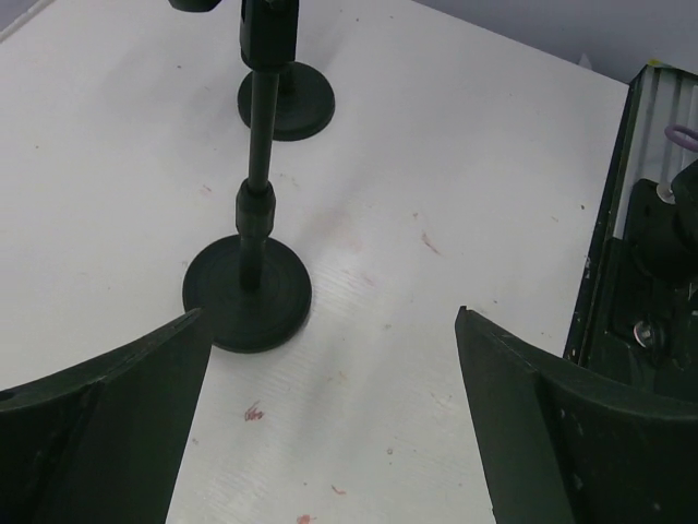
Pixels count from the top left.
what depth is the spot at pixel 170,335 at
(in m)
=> 0.116 m
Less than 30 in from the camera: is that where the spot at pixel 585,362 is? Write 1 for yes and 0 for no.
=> 1
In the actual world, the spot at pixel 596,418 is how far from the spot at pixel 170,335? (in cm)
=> 10.1 cm
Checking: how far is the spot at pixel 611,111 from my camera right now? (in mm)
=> 535 mm
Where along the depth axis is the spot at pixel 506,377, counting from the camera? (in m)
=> 0.101 m
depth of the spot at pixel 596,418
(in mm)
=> 65 mm
